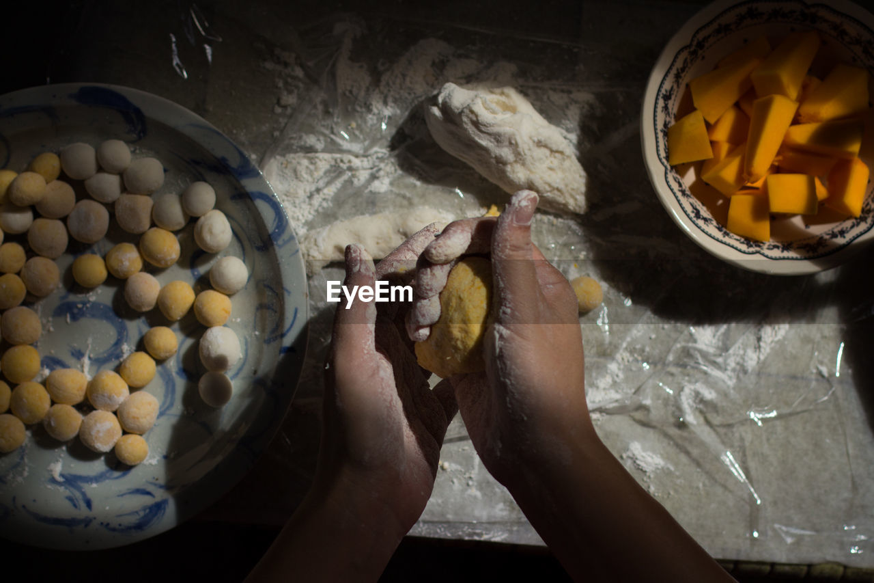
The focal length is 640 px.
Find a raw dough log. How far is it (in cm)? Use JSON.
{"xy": [509, 144], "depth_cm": 38.7}
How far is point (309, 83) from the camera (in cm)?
42.4
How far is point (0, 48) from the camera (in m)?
0.427
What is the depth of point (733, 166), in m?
0.367
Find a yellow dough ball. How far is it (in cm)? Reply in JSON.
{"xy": [459, 321], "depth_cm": 29.6}
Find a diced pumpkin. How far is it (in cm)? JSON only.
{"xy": [767, 133], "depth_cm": 34.9}
